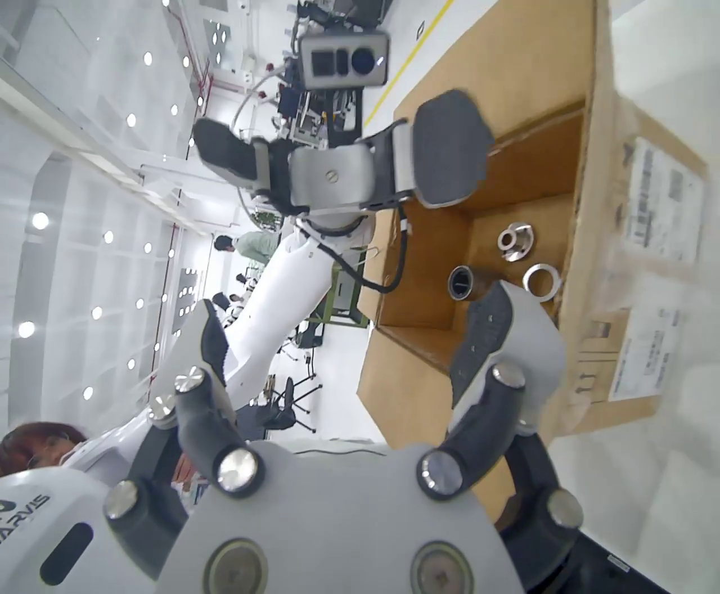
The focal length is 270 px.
**For my lab report, what is the width of the shiny flanged fitting?
A: 10 cm
B: 5 cm
C: 7 cm
D: 3 cm**
B: 5 cm

